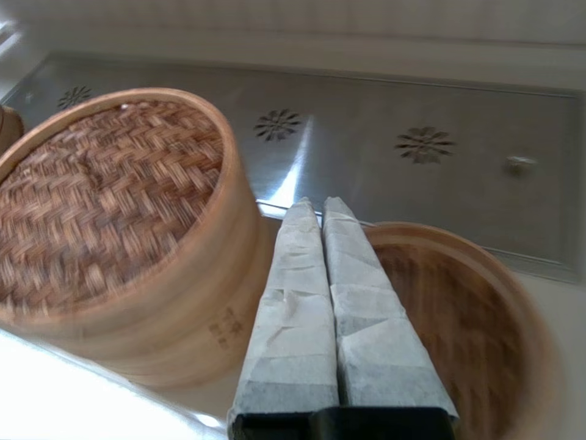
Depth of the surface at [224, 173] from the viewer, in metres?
Close to 0.362 metres.
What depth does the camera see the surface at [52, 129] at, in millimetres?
About 448 millimetres.
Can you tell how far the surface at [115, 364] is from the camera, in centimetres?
40.3 centimetres, roughly.
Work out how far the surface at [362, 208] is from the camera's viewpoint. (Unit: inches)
Looks like 23.9 inches.
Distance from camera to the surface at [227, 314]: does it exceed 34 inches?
No
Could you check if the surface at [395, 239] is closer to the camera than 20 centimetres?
No
